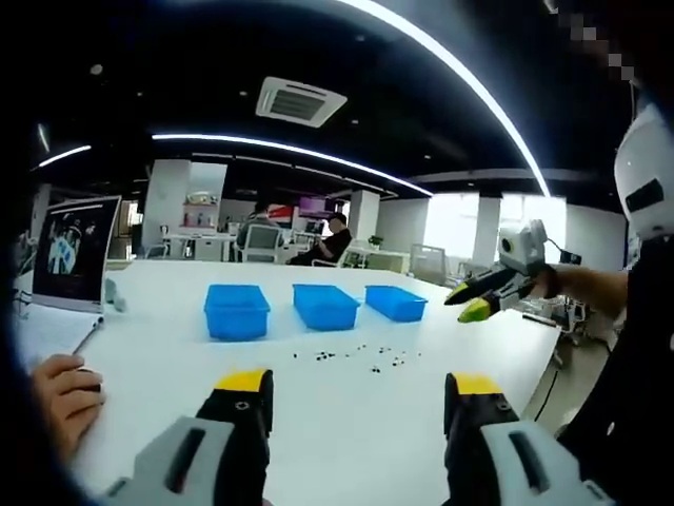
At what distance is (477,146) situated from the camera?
246.7 cm

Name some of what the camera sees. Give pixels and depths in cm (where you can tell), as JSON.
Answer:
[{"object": "white table", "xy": [337, 443], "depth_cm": 16.8}, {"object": "open laptop", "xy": [74, 253]}]

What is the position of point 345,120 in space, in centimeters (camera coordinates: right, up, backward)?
(-10.1, 205.6, -250.8)

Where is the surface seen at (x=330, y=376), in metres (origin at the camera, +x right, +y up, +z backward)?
(-0.032, -0.144, -0.282)

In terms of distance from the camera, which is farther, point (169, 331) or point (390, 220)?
point (390, 220)

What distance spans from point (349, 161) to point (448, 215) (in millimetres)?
2559

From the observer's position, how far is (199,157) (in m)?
3.602

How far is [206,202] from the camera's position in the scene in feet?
10.402

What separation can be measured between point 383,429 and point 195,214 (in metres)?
4.186

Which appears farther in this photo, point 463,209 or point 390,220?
point 390,220

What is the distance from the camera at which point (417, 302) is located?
0.567 metres

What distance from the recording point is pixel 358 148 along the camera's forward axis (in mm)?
3379

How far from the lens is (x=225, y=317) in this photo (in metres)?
0.320

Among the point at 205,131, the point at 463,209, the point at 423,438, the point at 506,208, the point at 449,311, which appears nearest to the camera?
the point at 423,438

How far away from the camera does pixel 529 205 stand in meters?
3.290

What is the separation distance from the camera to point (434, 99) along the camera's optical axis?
1740 mm

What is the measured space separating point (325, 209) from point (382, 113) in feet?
5.739

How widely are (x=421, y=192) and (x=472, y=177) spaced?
1468 millimetres
